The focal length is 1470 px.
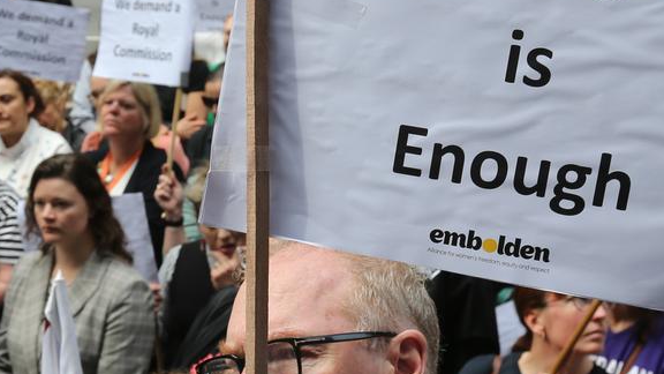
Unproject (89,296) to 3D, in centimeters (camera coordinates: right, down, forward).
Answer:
(-78, 35, 471)

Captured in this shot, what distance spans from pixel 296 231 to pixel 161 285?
3181 millimetres

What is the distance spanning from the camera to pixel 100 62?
7228mm

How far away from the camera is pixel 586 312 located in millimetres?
3664

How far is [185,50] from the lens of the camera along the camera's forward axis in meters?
7.33

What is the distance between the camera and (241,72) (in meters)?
2.06

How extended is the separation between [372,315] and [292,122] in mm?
294

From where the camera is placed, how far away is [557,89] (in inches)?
81.6

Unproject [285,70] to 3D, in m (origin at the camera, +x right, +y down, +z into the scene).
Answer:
(-0.07, -0.16, 2.06)

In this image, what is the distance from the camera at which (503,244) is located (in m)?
2.11

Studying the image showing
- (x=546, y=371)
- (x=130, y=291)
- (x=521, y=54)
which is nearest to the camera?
(x=521, y=54)

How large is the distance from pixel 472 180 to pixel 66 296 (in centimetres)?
168

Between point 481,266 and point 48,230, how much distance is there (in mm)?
2880

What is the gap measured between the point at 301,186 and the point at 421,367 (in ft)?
1.03

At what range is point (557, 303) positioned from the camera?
387 cm

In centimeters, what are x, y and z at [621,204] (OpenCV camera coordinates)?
(40, 2, 207)

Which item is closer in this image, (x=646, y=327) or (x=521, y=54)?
(x=521, y=54)

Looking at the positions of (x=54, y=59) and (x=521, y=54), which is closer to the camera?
(x=521, y=54)

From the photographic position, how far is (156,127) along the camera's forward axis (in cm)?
668

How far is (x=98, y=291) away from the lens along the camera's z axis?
4709 millimetres

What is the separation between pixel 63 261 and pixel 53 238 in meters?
0.09

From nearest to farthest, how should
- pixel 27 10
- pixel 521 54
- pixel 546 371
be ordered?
pixel 521 54 → pixel 546 371 → pixel 27 10
